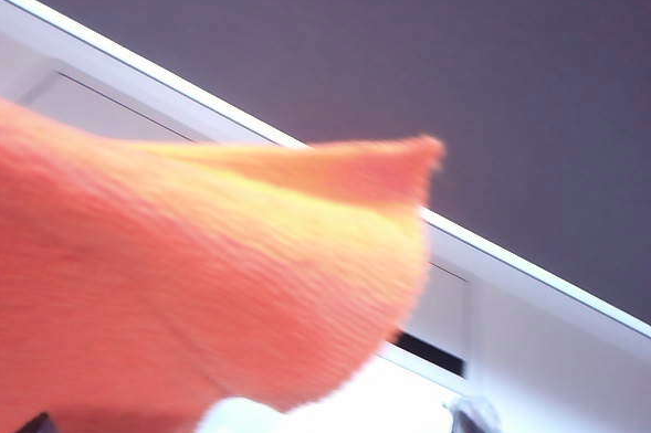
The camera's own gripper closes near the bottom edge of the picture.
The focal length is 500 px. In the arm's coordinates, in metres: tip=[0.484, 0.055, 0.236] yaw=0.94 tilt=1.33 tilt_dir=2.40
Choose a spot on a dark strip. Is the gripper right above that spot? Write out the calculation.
Dark strip: at (448, 361)
Spot straight below the gripper: below the image
Gap right in the image ≈ 0.207 m
Gap up in the image ≈ 0.150 m
Image right, in the arm's axes = (cos(yaw), sin(yaw)) = (cos(0.94), sin(0.94)) = (0.590, 0.808)
Image up, in the arm's axes = (-sin(yaw), cos(yaw)) = (-0.808, 0.590)
Move = gap right * image right + gap up * image up = 0.207 * (0.590, 0.808) + 0.150 * (-0.808, 0.590) = (0.001, 0.256) m
New position = tip + move = (0.484, 0.055) + (0.001, 0.256) = (0.485, 0.311) m
Distance to move = sqrt(0.001^2 + 0.256^2) = 0.256 m
Lined up (within 0.02 m)? 0.256 >= 0.02, so no
